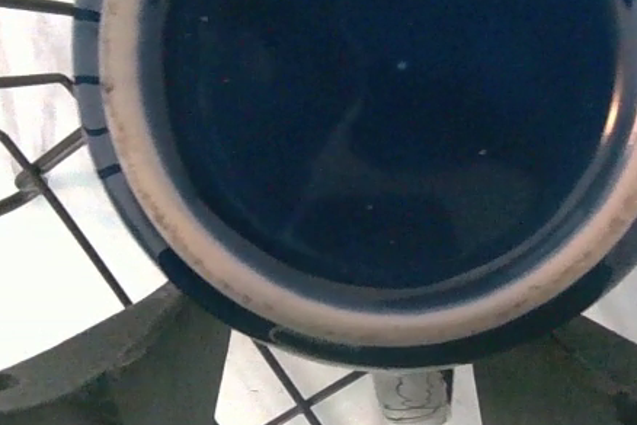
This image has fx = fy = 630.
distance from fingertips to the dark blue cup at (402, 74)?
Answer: 7.3 cm.
